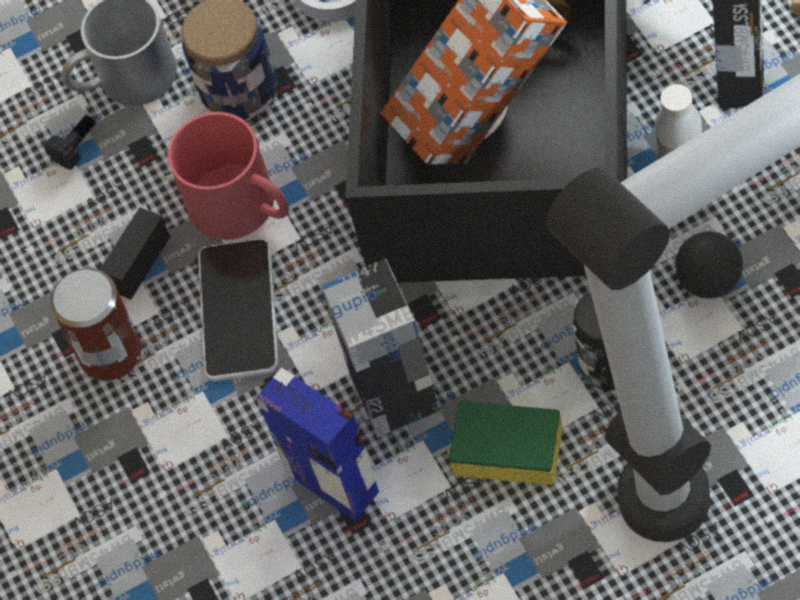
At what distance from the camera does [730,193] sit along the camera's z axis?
2.753 metres

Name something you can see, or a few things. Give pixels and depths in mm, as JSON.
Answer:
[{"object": "ball", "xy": [709, 265], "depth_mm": 2645}]

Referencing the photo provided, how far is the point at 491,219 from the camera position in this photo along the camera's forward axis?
2638mm

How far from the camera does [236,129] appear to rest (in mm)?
2777

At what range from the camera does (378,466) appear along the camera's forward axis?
8.719 feet

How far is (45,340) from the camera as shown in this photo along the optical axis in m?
2.777

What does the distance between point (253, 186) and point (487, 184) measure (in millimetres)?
278

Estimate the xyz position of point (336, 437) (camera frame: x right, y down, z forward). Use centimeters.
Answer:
(-5.8, 12.6, 249.2)

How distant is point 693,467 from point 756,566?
13.8 centimetres

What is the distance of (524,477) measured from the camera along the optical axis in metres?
2.616

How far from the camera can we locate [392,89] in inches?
112.82

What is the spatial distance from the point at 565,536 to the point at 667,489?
15.5cm

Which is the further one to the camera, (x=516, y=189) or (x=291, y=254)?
(x=291, y=254)

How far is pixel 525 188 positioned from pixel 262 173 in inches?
12.33

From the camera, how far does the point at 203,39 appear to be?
2789 millimetres

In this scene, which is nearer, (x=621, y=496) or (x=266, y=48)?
(x=621, y=496)

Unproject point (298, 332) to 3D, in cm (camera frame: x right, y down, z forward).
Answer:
(-10.2, 3.3, 274.2)
